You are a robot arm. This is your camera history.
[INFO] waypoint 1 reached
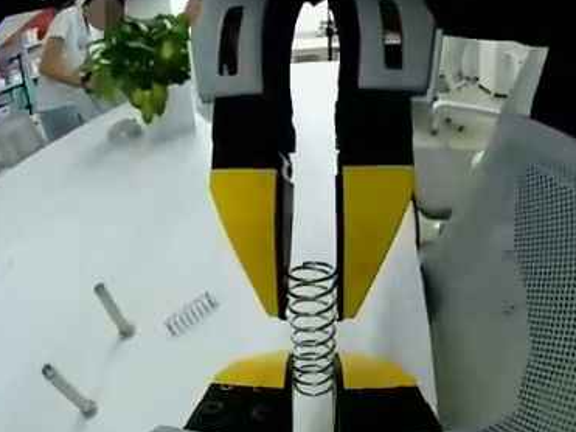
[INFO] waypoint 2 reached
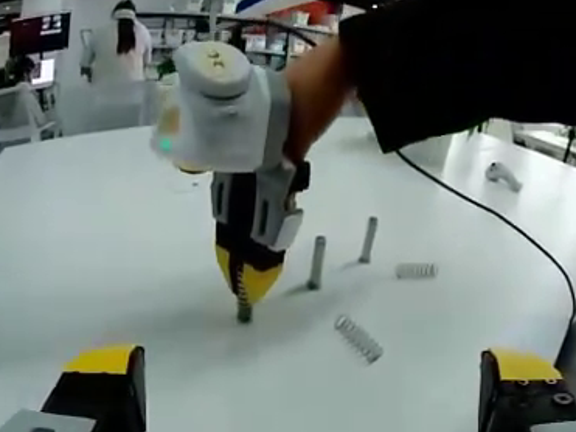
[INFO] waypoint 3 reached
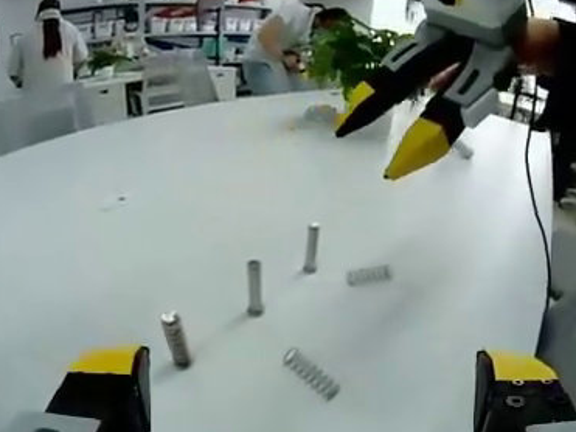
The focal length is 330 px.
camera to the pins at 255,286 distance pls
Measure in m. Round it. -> 0.28 m, roughly.
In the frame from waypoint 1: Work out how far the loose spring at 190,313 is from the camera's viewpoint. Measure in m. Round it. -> About 0.28 m from the camera.
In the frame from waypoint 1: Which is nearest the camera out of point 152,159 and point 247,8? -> Should be point 247,8.
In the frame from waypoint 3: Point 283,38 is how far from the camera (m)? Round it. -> The depth is 1.61 m.
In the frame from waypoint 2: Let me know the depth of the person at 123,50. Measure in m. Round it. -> 1.90 m from the camera.
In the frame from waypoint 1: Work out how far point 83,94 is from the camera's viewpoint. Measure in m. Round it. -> 1.21 m from the camera.
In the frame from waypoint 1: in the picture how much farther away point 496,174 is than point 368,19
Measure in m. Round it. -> Around 0.14 m deeper.
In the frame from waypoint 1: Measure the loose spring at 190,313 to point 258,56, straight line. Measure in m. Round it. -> About 0.24 m.
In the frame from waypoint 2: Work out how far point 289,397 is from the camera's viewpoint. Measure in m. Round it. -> I'd estimate 0.22 m.
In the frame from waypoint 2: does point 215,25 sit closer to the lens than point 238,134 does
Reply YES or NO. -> NO.
